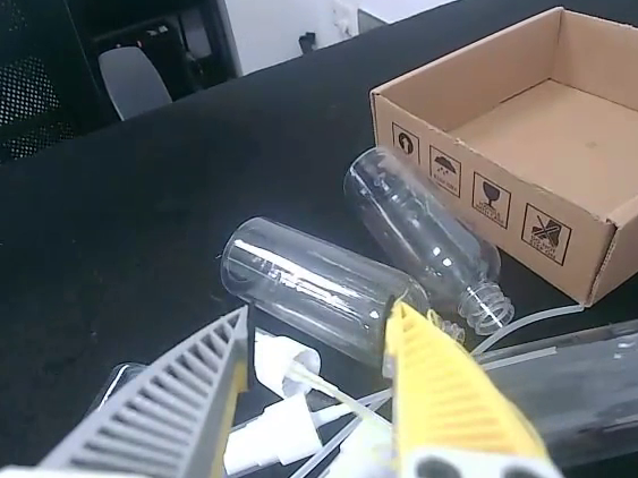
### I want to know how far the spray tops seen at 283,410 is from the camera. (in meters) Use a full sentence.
The depth of the spray tops seen at 283,410 is 0.223 meters.

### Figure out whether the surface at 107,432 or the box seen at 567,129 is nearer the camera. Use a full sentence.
Measured from the camera, the closer of the box seen at 567,129 and the surface at 107,432 is the surface at 107,432.

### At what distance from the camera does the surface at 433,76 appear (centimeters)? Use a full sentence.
Seen from the camera, the surface at 433,76 lies at a depth of 34.4 centimeters.

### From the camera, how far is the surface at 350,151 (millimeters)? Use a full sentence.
The surface at 350,151 sits 357 millimeters from the camera.

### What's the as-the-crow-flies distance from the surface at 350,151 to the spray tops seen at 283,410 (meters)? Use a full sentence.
From the surface at 350,151 to the spray tops seen at 283,410 it is 0.193 meters.

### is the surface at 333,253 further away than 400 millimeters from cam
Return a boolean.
false

